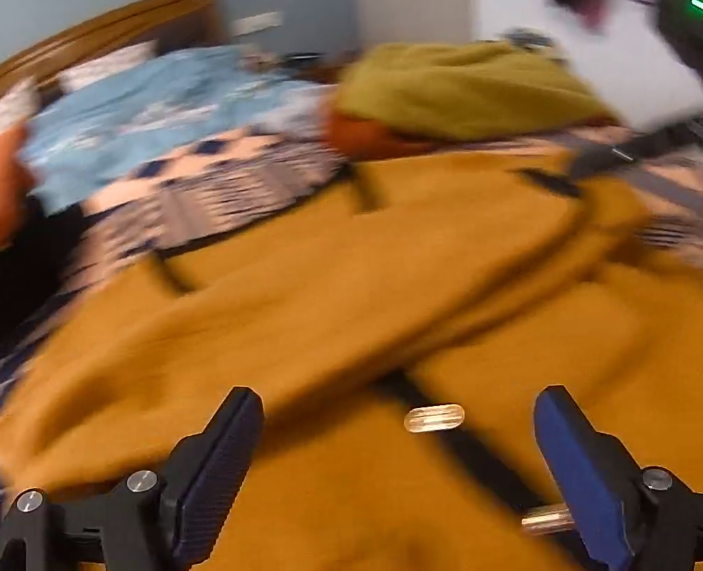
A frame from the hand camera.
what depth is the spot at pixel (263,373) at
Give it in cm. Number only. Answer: 20.1
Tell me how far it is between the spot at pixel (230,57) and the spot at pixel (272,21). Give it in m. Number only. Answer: 0.679
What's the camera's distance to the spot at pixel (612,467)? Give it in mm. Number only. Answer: 71
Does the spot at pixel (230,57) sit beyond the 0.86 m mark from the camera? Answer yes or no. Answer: yes
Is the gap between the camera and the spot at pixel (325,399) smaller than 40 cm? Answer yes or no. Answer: yes
